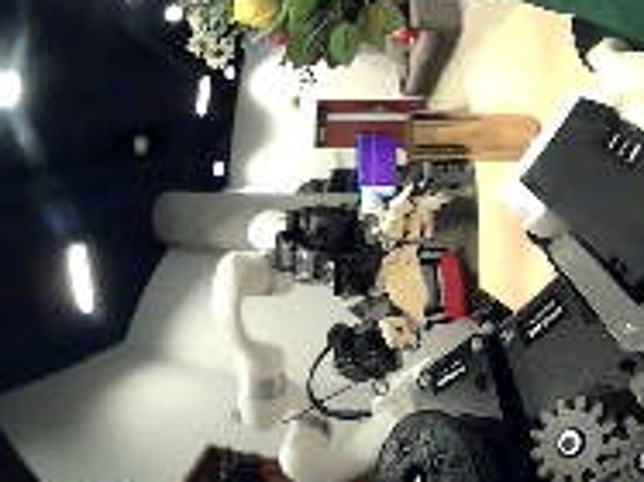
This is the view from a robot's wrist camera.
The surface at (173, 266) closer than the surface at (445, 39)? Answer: nope
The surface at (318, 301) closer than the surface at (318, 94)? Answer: yep
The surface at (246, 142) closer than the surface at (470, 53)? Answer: nope
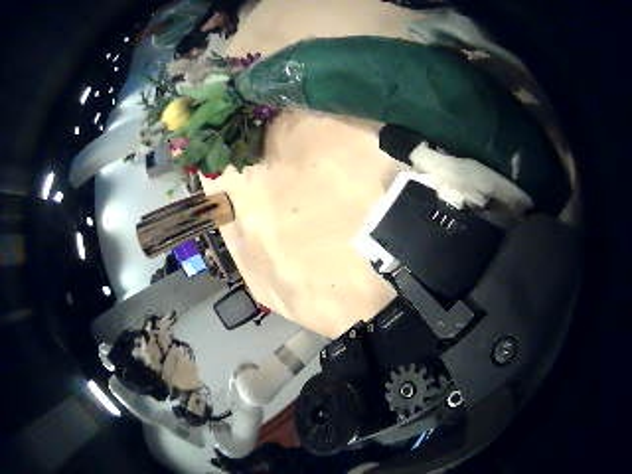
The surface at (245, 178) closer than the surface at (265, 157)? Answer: nope
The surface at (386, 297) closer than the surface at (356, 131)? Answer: nope
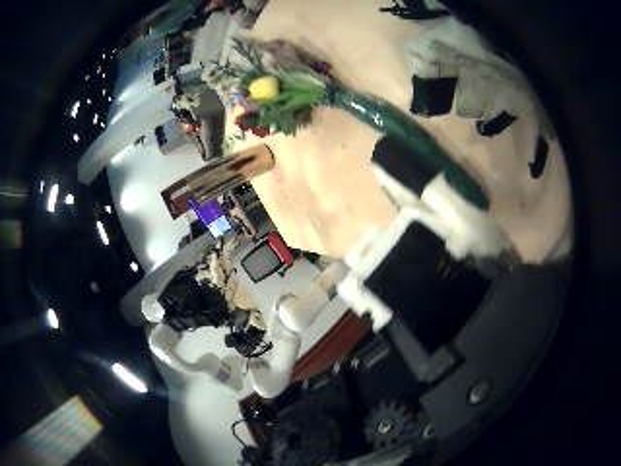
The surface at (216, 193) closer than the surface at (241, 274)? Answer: yep
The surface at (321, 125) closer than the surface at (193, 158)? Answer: yep
